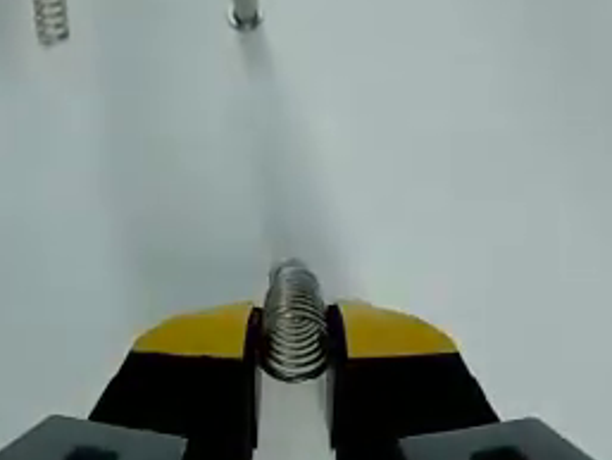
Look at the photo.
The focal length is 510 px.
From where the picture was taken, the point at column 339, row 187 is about 8.6 in away.
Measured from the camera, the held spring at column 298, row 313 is 5.0 in away.
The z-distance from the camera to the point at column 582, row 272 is 9.0 in.
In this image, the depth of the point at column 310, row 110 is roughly 8.6 in.
